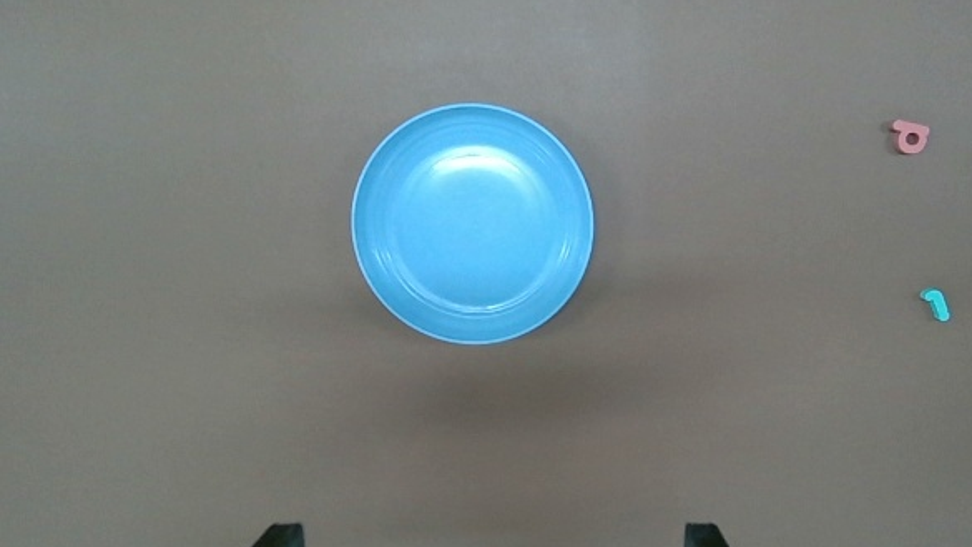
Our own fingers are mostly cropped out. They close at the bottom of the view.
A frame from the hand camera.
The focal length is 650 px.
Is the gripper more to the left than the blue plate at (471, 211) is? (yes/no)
No.
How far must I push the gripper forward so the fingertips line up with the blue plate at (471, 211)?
Approximately 389 millimetres.
